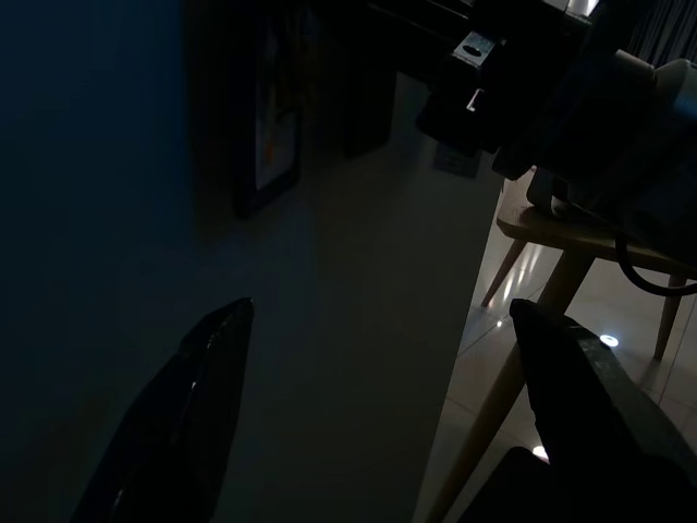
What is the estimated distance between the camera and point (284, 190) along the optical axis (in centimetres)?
20.6

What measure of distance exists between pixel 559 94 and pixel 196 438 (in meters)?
0.14

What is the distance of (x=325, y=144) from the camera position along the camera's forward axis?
0.784 feet

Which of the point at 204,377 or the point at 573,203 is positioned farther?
the point at 573,203

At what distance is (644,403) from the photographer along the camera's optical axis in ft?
0.23

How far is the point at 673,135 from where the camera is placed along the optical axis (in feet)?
0.46

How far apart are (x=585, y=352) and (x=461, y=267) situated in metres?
0.41

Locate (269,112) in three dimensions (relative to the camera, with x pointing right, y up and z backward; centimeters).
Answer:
(-3.1, 6.0, -17.5)

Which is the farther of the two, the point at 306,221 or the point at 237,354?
the point at 306,221

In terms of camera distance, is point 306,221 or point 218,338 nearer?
point 218,338

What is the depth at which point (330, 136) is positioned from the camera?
0.788 ft

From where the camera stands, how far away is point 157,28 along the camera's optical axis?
136 millimetres

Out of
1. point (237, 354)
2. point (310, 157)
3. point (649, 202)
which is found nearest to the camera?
point (237, 354)

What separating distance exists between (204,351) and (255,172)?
113 millimetres

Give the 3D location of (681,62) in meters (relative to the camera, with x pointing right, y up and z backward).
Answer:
(0.107, 0.064, -0.138)

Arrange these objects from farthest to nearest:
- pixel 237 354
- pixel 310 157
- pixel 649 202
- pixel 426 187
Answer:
pixel 426 187 → pixel 310 157 → pixel 649 202 → pixel 237 354

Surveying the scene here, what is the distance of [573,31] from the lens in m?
0.13

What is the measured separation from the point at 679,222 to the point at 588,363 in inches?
4.26

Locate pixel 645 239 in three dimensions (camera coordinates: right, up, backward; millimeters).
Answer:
(111, 8, -159)

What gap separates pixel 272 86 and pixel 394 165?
0.15m

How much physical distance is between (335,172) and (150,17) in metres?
0.14

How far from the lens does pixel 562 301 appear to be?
0.70m

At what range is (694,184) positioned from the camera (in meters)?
0.14
